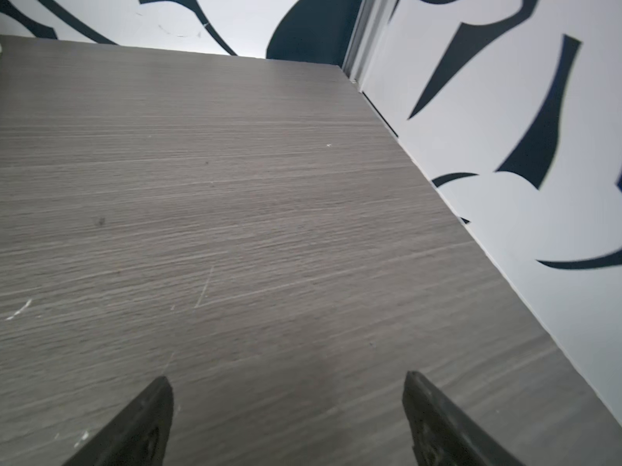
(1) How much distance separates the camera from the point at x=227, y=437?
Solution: 11.9 centimetres
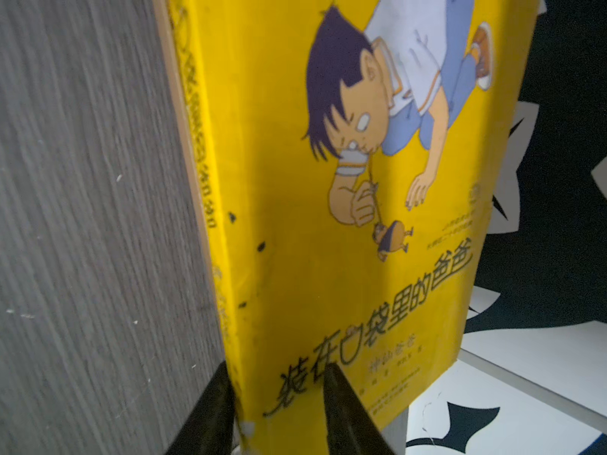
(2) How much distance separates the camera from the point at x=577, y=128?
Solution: 22.3 centimetres
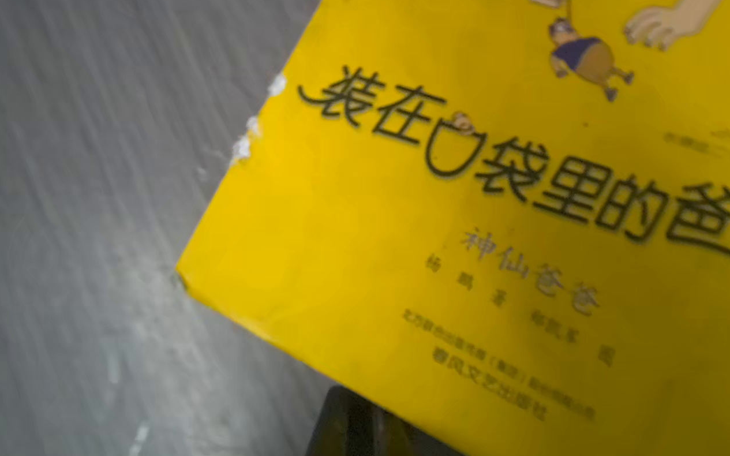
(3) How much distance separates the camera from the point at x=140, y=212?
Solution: 10.3 centimetres
